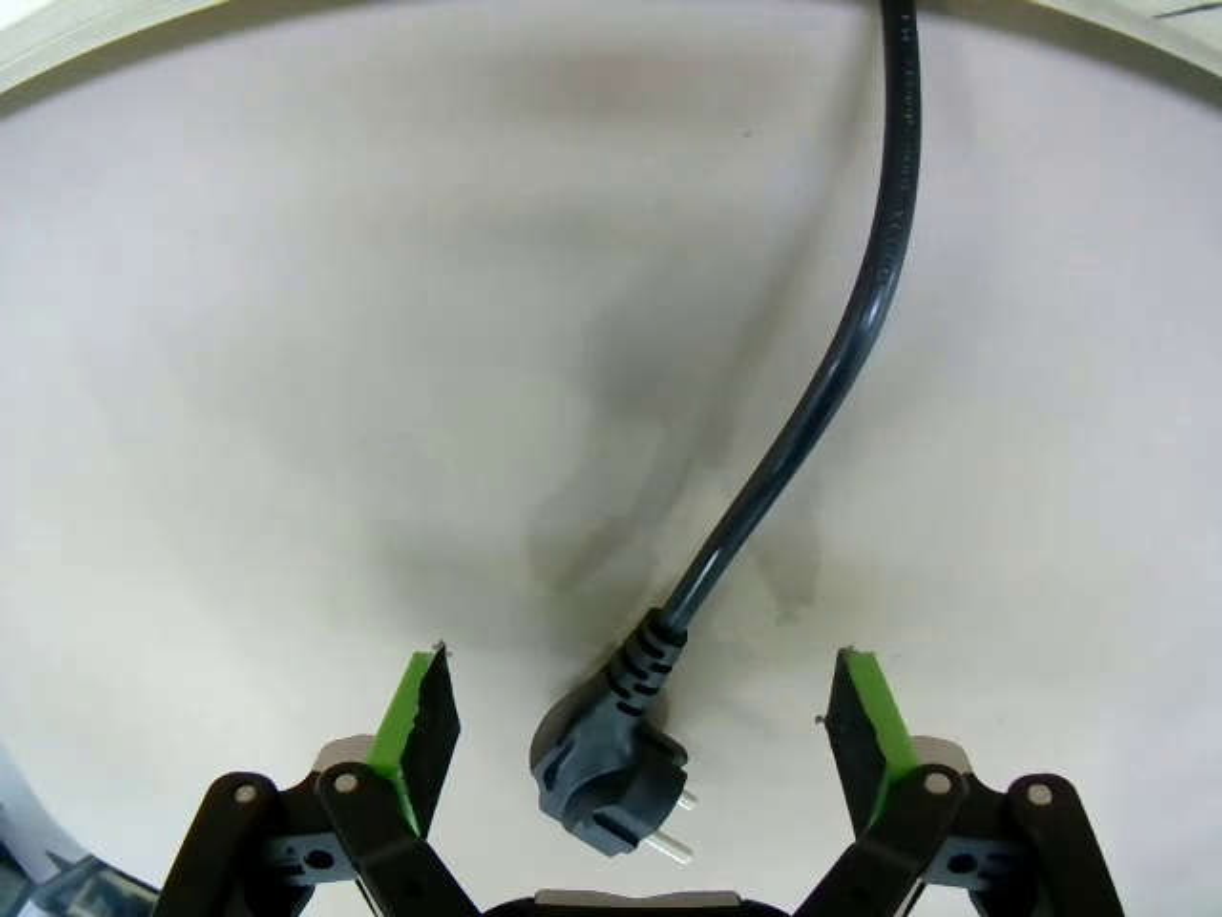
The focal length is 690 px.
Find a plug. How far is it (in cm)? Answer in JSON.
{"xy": [608, 772], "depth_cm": 15.4}
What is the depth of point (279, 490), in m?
0.162
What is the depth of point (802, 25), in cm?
10.6
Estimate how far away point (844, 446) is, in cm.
14.0
